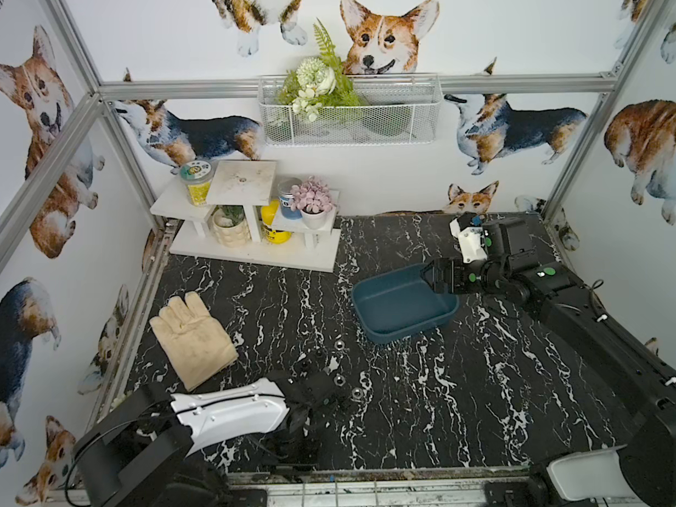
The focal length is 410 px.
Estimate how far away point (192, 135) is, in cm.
105.2
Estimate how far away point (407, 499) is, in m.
0.771
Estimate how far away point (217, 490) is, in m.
0.641
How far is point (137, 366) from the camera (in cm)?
94.5
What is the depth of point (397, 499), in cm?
77.0
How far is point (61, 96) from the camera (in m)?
0.839
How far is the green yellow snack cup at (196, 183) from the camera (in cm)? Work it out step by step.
Actual size ≈ 11.8 cm
Opposite edges: (196, 159), (196, 207)
Apparent size = 207 - 159 = 48 px
Distance from the camera = focal length * actual size / apparent size = 410 * 11.8 / 48 = 100.8 cm
